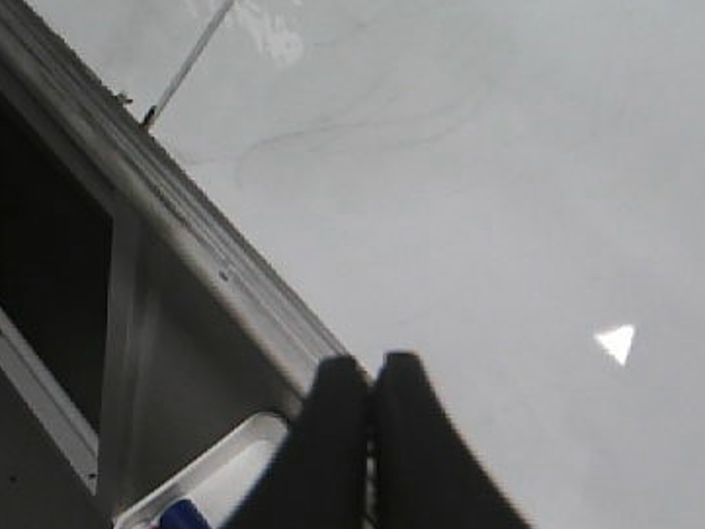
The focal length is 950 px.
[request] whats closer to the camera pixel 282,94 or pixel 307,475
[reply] pixel 307,475
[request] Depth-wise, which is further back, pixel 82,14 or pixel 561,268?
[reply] pixel 82,14
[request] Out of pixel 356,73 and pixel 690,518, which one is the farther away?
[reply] pixel 356,73
